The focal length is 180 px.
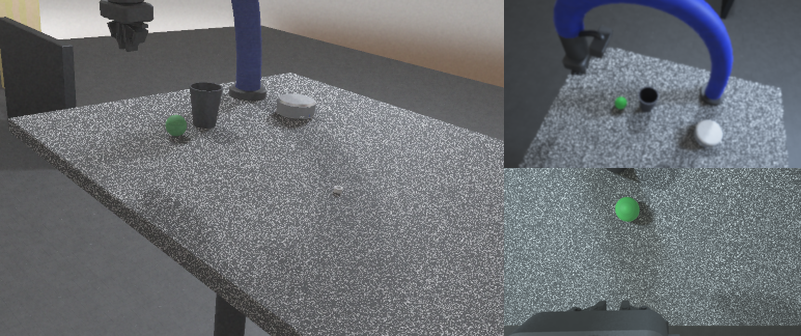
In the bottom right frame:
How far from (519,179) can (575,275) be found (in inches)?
7.39

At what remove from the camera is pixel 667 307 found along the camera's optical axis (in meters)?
0.344

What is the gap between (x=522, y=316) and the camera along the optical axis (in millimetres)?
340

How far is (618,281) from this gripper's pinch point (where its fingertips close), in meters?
0.175

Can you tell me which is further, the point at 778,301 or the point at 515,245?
the point at 778,301

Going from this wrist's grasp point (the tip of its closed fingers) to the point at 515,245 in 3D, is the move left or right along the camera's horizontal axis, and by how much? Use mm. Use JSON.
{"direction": "left", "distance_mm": 211}

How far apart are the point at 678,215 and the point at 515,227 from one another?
289 millimetres

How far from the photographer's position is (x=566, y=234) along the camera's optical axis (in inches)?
12.61

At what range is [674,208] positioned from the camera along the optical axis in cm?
31.8

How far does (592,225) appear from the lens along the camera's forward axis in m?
0.319

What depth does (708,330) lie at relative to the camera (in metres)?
1.243

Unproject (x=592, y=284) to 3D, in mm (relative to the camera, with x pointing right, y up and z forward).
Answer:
(-111, -61, 334)

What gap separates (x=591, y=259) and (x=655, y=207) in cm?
14.9

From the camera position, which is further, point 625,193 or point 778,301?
point 778,301

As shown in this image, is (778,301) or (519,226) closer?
(519,226)

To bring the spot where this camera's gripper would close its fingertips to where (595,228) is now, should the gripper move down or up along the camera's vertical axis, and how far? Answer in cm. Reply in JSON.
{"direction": "up", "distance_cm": 9.4}

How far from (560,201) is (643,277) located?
0.651 ft

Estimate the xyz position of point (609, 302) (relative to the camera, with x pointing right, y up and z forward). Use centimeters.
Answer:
(-8.0, -9.6, 34.0)

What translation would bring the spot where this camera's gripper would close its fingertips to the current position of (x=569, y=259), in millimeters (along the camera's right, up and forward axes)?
(-116, 39, 165)

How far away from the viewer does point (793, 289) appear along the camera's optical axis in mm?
345

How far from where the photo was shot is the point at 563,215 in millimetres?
315

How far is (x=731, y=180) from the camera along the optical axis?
0.314 meters

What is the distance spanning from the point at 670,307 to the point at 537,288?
0.821 feet

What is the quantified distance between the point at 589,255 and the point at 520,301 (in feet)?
0.522

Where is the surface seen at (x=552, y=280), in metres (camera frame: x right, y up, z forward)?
(-0.183, -0.052, 0.331)
